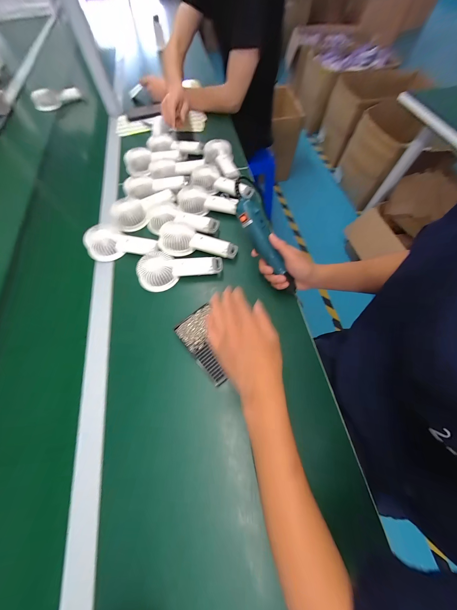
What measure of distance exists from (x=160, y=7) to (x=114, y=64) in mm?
761

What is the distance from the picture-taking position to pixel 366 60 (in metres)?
1.485

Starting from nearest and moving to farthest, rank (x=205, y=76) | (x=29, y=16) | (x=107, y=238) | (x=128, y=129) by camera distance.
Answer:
(x=107, y=238), (x=128, y=129), (x=205, y=76), (x=29, y=16)

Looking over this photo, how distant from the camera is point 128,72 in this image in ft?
3.747

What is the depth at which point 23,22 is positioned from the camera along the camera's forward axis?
1.135 meters

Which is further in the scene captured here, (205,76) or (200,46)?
(205,76)

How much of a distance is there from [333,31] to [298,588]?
9.827 feet

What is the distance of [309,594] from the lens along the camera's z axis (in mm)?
187

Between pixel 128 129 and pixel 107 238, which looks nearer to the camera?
pixel 107 238

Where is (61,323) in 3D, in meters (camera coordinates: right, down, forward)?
(-0.728, 0.079, 0.883)

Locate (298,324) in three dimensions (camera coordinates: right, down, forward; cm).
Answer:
(15.2, 4.2, 43.8)

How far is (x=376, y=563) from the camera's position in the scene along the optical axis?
0.685ft

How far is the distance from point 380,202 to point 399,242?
236 mm

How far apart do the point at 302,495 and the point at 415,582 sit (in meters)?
0.121

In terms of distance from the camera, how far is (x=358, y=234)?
1.154 m

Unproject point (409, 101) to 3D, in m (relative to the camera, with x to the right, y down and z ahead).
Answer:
(0.674, -0.757, 0.754)

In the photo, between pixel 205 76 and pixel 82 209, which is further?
pixel 82 209

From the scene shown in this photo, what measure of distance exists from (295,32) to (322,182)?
1227 millimetres

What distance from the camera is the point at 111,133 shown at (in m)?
0.753

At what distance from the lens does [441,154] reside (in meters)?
1.014

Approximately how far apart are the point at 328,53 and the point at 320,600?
8.899 ft

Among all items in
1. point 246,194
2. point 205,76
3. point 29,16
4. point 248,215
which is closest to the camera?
point 248,215

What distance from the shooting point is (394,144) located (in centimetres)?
115.6
